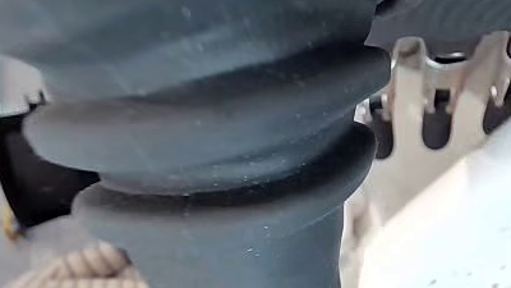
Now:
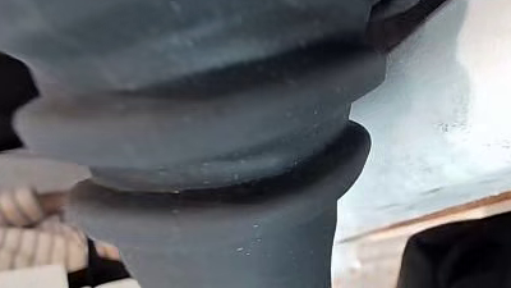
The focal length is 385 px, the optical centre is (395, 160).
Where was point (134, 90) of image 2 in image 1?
on the gripper
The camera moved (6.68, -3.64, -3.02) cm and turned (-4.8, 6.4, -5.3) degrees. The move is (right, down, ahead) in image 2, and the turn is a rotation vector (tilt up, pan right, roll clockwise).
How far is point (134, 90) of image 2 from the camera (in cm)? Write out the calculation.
Same point in image 1: it moves with the camera, so can't triangulate
Depth ≈ 4.5 cm
